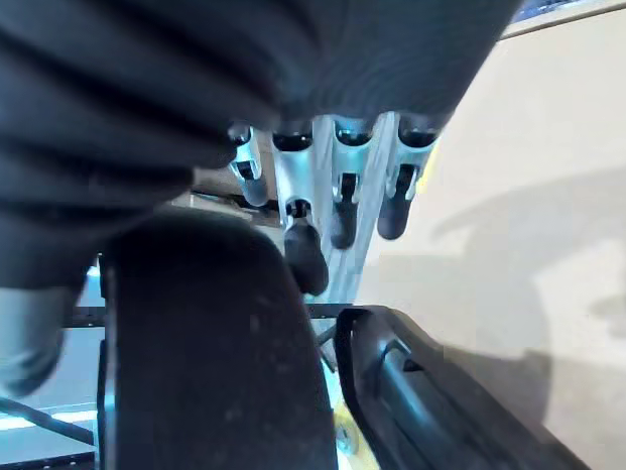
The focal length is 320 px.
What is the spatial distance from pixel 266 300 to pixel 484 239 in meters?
0.269

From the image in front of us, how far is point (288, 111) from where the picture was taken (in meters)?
0.073

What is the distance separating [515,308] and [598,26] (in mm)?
206

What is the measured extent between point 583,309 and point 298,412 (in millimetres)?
231

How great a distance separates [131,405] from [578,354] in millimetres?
267

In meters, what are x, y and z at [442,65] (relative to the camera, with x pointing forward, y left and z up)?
(0.070, -0.027, 0.035)

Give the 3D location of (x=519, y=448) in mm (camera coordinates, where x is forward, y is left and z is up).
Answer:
(167, -109, -113)

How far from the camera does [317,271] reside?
0.376 ft

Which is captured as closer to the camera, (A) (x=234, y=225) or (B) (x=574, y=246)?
(A) (x=234, y=225)

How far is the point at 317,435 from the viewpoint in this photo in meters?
0.078

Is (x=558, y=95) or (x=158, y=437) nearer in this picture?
(x=158, y=437)

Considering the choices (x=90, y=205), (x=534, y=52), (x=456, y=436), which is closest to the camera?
(x=90, y=205)

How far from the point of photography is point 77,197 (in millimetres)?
49

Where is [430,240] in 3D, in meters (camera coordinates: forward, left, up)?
(0.337, -0.123, -0.006)

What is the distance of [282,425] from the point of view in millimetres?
76

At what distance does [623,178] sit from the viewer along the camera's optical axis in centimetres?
21.2

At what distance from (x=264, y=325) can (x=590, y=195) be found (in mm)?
259

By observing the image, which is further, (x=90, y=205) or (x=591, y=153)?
(x=591, y=153)

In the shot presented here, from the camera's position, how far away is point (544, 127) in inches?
10.11

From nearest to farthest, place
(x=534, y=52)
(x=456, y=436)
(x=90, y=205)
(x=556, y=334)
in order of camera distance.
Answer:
(x=90, y=205)
(x=456, y=436)
(x=556, y=334)
(x=534, y=52)

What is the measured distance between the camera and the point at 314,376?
82 millimetres

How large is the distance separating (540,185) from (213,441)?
0.933ft

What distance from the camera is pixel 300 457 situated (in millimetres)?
75
